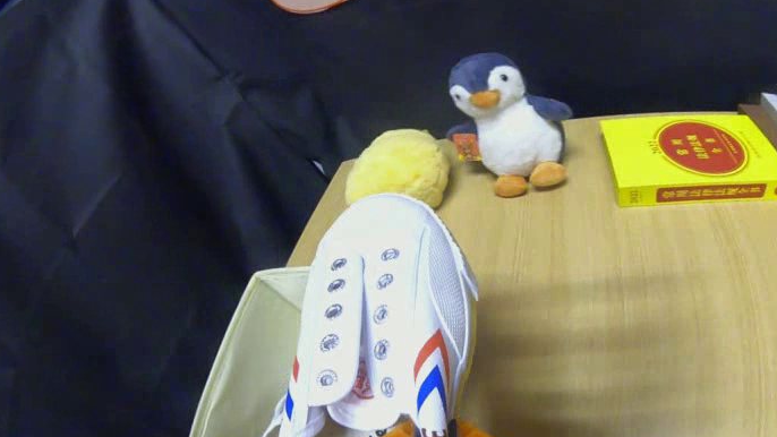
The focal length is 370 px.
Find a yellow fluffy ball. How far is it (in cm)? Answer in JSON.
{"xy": [398, 165], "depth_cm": 50.4}
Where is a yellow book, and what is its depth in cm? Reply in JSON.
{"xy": [696, 160], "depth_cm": 38.8}
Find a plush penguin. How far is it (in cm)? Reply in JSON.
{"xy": [509, 126], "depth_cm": 46.0}
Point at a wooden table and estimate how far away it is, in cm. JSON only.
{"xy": [696, 358], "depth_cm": 29.3}
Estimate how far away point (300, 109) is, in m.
0.876
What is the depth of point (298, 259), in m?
0.633
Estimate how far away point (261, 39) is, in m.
0.663
